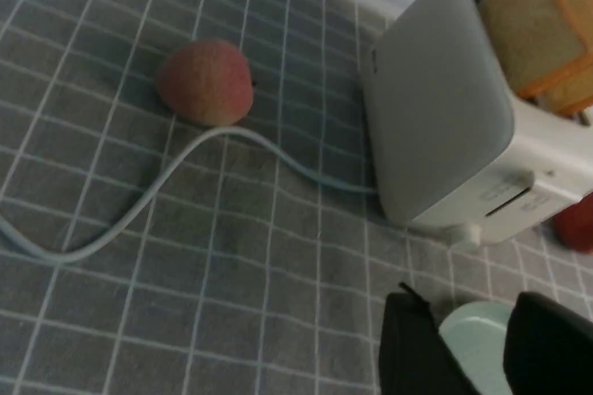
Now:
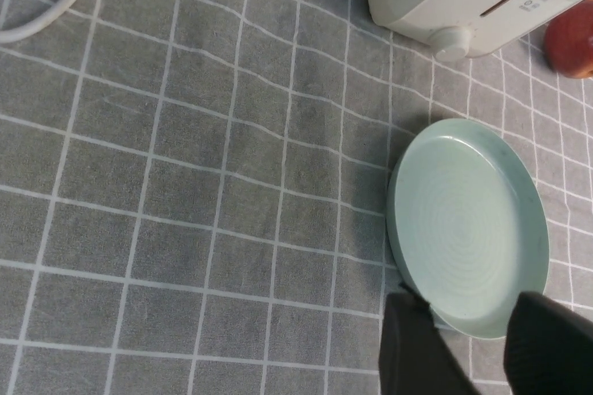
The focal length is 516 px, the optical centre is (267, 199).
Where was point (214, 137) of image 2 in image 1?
[249, 332]
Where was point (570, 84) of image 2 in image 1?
[588, 260]
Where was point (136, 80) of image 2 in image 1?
[179, 283]
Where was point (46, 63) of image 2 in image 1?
[104, 275]
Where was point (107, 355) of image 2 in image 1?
out of view
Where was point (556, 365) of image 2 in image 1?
on the gripper
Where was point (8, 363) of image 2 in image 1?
out of view
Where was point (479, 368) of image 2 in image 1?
out of view
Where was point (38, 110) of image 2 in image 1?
[94, 317]
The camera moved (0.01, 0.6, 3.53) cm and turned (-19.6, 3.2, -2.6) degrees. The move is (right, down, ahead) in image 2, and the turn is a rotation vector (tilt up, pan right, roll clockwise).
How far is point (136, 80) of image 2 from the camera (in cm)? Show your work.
In image 1: (179, 283)
Lens distortion: small
Corrected for the turn = (179, 283) rotated by (19.6, -3.2, 2.6) degrees = (149, 100)
Shift in y = 100 − 80 = 20 px
Pixels from centre = 100 − 199 = -99 px
Depth = (focal length × move down − pixels from centre × move ahead) / shift = (516 × 0.6 − (-99) × 3.53) / 20 = (309.6 − (-349.47)) / 20 = 659.07 / 20 = 33.0 cm
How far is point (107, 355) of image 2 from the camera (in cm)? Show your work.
In image 1: out of view, so can't triangulate
Depth by eye ≈ 29.0 cm
